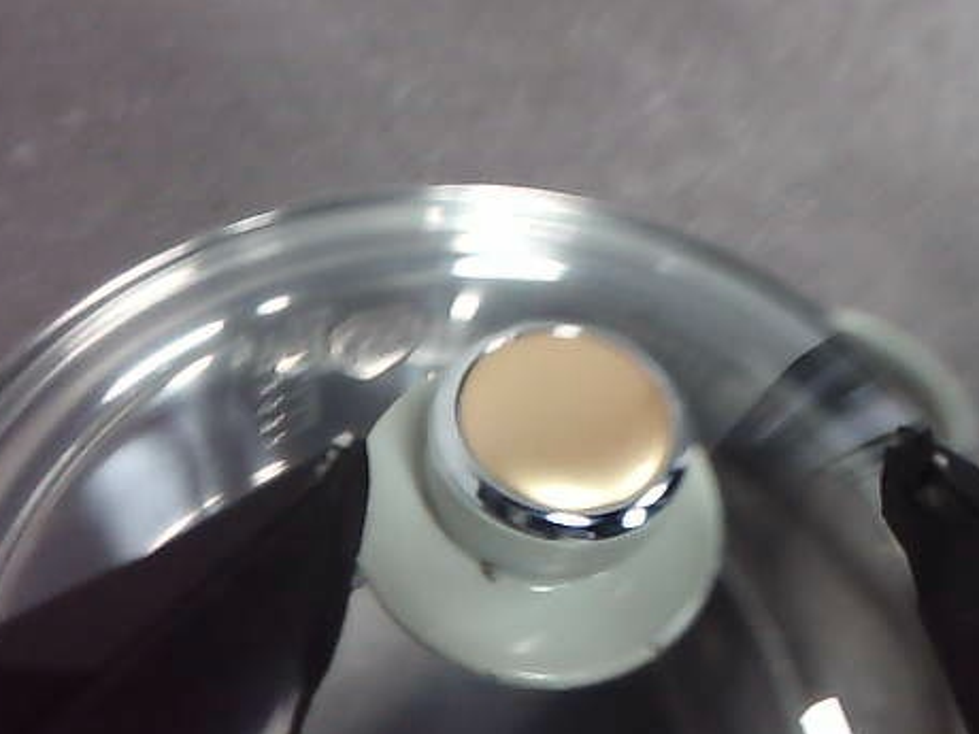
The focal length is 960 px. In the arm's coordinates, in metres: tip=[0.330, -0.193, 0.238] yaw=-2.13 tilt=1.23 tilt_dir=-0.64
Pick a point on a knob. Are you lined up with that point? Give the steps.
Knob: pixel (562, 462)
Spot straight below the gripper: (566, 654)
Offset right in the picture ≈ -0.006 m
Offset up in the picture ≈ 0.020 m
Picture right, in the arm's axes = (cos(yaw), sin(yaw)) = (cos(-2.13), sin(-2.13)) = (-0.531, -0.848)
Picture up, in the arm's axes = (-sin(yaw), cos(yaw)) = (0.848, -0.531)
Move = offset right × picture right + offset up × picture up = -0.006 × (-0.531, -0.848) + 0.020 × (0.848, -0.531) = (0.020, -0.006) m
New position = tip + move = (0.330, -0.193) + (0.020, -0.006) = (0.350, -0.199) m
Distance to move = √(0.020² + (-0.006)²) = 0.021 m
Lined up (within 0.02 m)? 0.021 ≥ 0.02, so no
